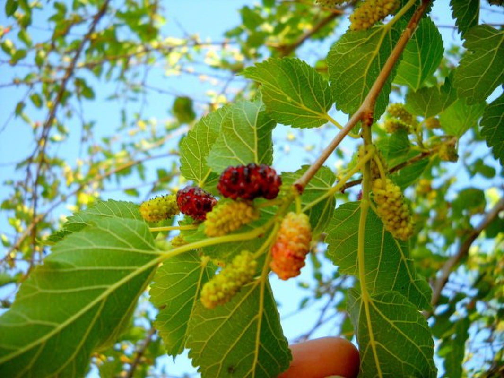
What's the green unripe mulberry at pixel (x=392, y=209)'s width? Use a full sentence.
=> Edge to edge, the green unripe mulberry at pixel (x=392, y=209) spans 10 mm.
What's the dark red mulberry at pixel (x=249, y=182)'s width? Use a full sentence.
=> Edge to edge, the dark red mulberry at pixel (x=249, y=182) spans 10 mm.
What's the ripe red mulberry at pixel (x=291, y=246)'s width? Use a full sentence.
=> Edge to edge, the ripe red mulberry at pixel (x=291, y=246) spans 10 mm.
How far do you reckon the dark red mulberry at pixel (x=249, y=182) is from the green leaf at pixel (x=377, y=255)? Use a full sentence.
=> The direct distance between the dark red mulberry at pixel (x=249, y=182) and the green leaf at pixel (x=377, y=255) works out to 89 mm.
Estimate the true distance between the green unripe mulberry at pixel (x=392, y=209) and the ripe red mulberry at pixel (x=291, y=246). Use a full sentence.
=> Between the green unripe mulberry at pixel (x=392, y=209) and the ripe red mulberry at pixel (x=291, y=246), the distance is 48 mm.
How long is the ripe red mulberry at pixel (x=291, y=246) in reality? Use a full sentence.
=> The longest visible dimension of the ripe red mulberry at pixel (x=291, y=246) is 19 mm.
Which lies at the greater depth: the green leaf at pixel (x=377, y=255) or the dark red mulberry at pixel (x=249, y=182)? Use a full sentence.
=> Given the green leaf at pixel (x=377, y=255) and the dark red mulberry at pixel (x=249, y=182), the farther one from the lens is the green leaf.
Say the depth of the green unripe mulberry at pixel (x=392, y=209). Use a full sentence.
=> Measured from the camera, the green unripe mulberry at pixel (x=392, y=209) is 254 mm away.
